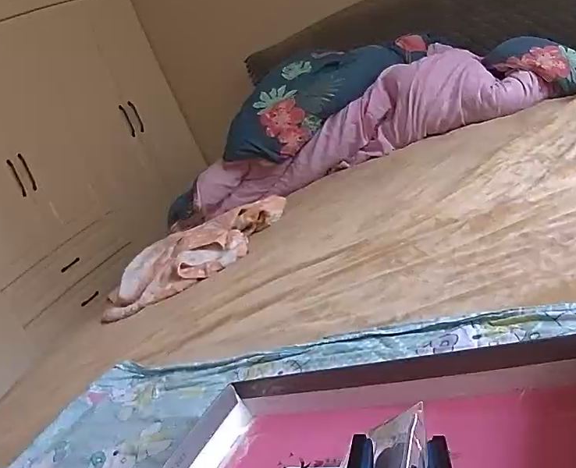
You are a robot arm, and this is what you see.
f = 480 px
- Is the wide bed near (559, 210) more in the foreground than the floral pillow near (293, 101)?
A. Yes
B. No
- A
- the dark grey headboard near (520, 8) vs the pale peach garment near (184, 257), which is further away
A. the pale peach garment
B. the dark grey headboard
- B
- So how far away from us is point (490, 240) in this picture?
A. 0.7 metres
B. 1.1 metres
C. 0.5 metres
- C
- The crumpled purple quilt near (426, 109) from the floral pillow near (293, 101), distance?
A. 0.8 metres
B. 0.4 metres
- B
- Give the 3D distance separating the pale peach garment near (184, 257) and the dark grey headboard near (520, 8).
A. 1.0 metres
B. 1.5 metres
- B
